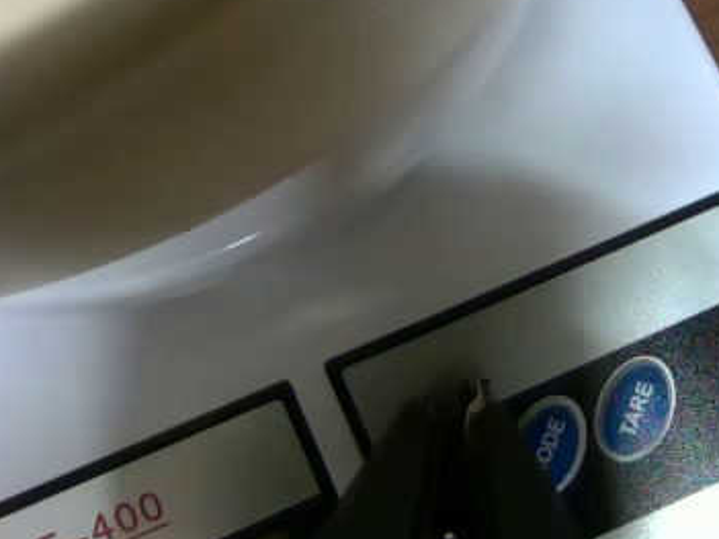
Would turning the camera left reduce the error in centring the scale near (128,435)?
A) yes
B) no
A
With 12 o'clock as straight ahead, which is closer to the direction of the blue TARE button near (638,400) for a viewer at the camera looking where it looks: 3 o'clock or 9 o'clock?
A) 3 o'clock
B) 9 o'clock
A
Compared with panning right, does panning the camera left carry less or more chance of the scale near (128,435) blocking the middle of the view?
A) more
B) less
A
